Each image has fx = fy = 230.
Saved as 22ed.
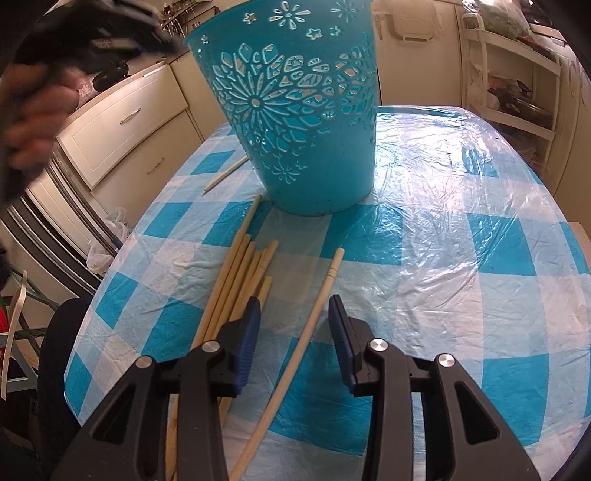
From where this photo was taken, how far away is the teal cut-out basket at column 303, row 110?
around 0.11m
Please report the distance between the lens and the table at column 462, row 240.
around 0.13m
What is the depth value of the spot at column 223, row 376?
around 0.07m
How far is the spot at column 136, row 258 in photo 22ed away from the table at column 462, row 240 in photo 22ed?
around 0.30m
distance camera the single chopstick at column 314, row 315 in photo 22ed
around 0.13m
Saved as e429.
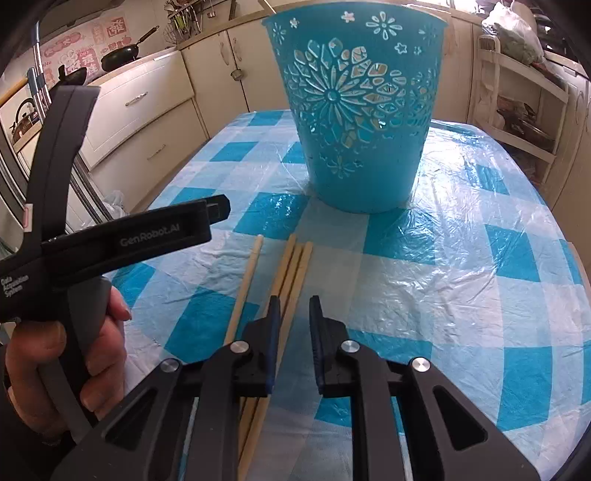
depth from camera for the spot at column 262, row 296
around 0.15m
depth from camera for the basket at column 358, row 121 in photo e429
around 0.12m
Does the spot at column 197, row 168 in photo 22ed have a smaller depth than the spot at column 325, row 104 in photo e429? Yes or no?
no
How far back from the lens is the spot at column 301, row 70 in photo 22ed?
around 0.09m
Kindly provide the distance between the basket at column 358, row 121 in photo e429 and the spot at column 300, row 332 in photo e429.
around 0.13m
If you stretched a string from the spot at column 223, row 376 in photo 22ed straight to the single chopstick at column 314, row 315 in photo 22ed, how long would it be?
around 0.07m
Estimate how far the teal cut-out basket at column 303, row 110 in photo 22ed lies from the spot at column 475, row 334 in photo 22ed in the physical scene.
around 0.16m
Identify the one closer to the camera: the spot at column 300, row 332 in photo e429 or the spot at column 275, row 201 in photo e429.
the spot at column 300, row 332 in photo e429
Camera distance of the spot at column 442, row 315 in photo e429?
around 0.11m
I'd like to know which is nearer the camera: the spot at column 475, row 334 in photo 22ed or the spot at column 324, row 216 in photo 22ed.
the spot at column 475, row 334 in photo 22ed
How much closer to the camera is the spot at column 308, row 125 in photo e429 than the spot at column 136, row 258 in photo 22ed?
0.06m
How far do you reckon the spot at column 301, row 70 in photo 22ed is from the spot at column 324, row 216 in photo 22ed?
around 0.11m
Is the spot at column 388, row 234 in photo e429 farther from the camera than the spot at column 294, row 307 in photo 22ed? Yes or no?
yes
